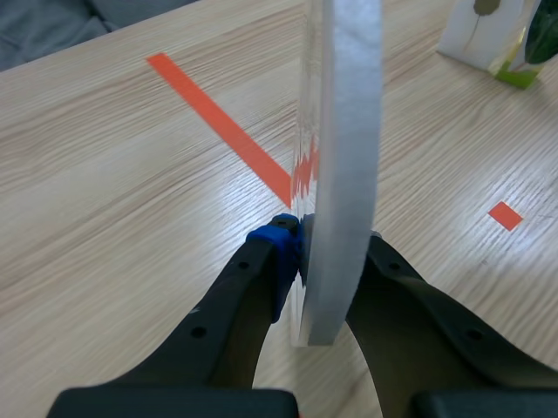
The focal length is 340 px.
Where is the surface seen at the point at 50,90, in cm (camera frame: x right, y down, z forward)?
(-21.3, -11.6, 31.0)

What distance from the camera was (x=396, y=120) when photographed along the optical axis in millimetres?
307

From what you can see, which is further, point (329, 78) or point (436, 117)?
point (436, 117)

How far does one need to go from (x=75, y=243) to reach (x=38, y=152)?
0.315 ft

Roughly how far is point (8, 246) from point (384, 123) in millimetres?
307

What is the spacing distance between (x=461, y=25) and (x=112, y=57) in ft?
1.145

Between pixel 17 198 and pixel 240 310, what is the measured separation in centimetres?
25.7

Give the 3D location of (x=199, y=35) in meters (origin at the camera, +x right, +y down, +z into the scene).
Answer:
(-0.088, -0.191, 0.359)

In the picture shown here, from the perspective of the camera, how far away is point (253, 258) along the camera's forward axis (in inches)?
3.96

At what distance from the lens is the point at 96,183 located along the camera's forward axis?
0.261m

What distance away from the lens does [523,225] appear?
0.256 metres

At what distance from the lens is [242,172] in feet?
0.890

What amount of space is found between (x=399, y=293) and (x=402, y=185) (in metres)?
0.200

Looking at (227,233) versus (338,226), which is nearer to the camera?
(338,226)

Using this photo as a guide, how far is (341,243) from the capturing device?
0.072 m

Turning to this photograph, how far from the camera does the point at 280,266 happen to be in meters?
0.114

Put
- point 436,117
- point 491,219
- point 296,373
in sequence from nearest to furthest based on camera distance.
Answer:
1. point 296,373
2. point 491,219
3. point 436,117

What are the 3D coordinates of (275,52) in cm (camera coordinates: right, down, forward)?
(-0.7, -16.7, 34.9)

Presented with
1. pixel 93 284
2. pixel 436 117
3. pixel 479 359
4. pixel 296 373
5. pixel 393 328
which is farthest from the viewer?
pixel 436 117

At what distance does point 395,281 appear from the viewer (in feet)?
0.290

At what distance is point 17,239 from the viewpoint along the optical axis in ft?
0.771

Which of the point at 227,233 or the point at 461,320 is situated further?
the point at 227,233

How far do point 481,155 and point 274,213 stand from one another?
187 millimetres
